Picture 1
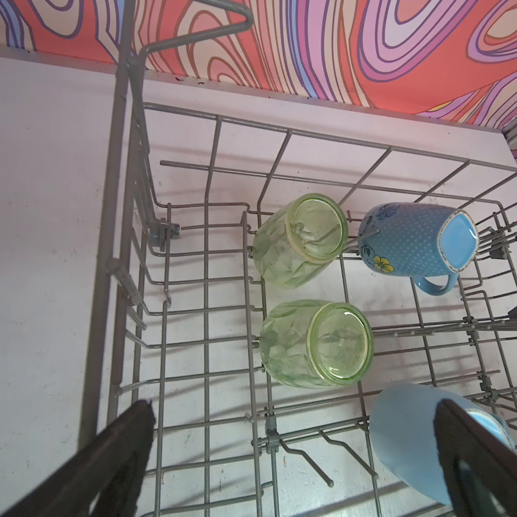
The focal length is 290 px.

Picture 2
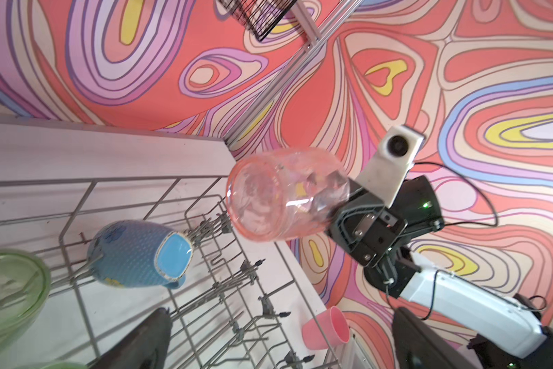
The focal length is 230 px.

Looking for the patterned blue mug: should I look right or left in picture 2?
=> Left
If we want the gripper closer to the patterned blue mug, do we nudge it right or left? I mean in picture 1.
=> Right
